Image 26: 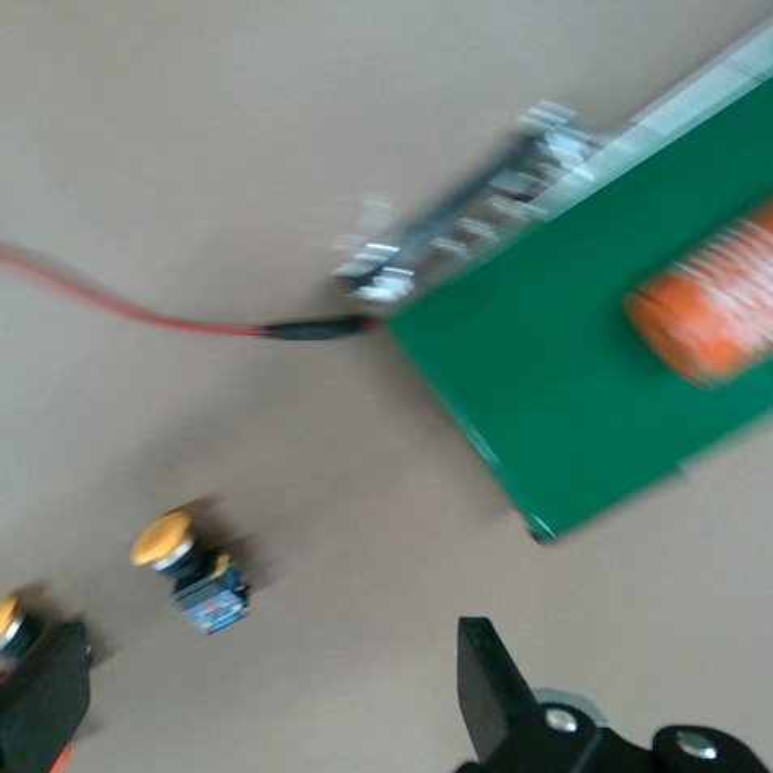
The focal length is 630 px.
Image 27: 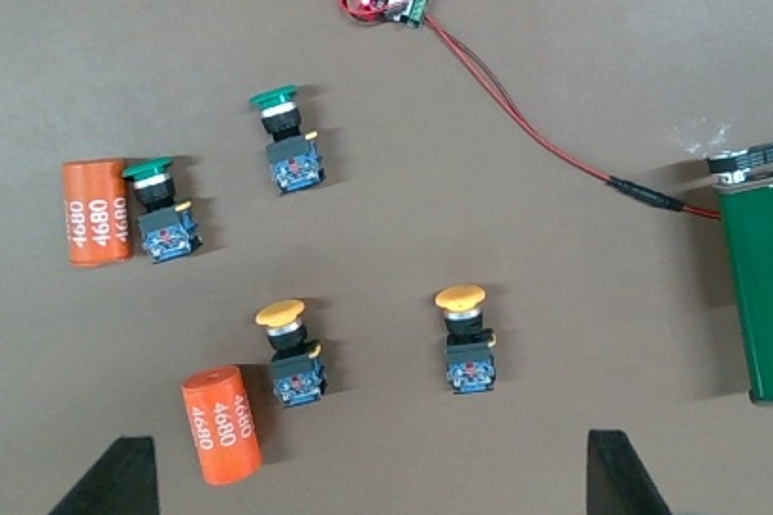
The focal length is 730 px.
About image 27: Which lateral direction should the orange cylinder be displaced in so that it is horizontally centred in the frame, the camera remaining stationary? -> right
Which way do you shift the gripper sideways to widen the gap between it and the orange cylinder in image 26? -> left
